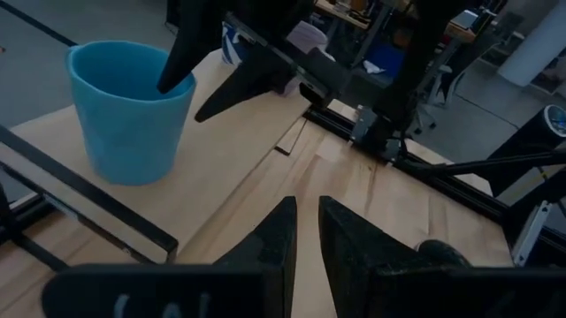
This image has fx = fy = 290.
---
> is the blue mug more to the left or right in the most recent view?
left
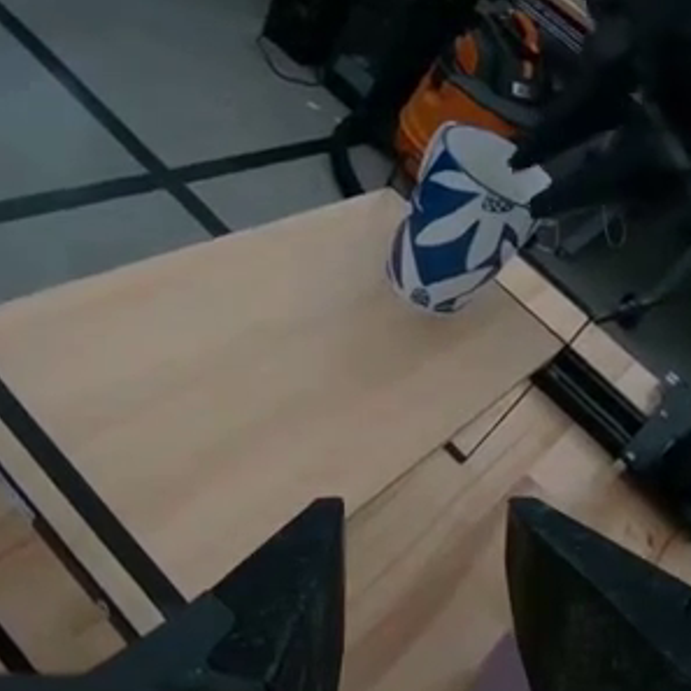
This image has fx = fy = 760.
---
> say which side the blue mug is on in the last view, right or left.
right
